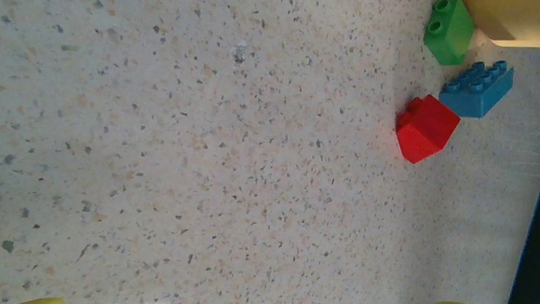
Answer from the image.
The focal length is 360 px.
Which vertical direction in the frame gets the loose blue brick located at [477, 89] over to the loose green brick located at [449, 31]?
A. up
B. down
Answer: A. up
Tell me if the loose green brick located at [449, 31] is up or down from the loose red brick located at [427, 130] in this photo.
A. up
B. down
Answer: A. up
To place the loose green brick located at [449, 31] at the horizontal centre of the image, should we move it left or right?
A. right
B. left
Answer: B. left
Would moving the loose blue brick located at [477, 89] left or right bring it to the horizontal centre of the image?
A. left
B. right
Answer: A. left
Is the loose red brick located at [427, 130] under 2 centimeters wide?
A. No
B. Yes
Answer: A. No
